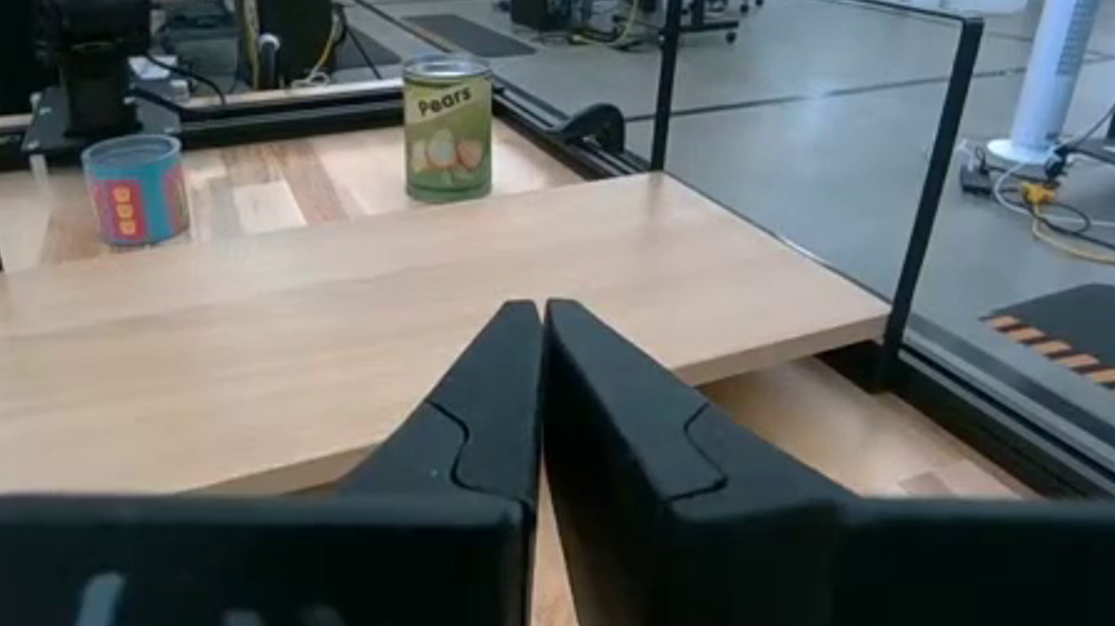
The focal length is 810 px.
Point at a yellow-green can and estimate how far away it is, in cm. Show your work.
Pixel: (445, 78)
Edge pixels: (404, 129), (489, 126)
Apparent span = √((489 - 404)² + (129 - 126)²) = 85 px
Actual span ≈ 6.1 cm
Distance from the camera = focal length · actual span / apparent span = 810 · 6.1 / 85 = 58.1 cm
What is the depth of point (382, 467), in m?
0.062
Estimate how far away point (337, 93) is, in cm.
77.4
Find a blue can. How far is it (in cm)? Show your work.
Pixel: (135, 160)
Edge pixels: (91, 198), (182, 183)
Apparent span = √((182 - 91)² + (198 - 183)²) = 92 px
Actual span ≈ 5.8 cm
Distance from the camera = focal length · actual span / apparent span = 810 · 5.8 / 92 = 51.1 cm
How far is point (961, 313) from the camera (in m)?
2.207
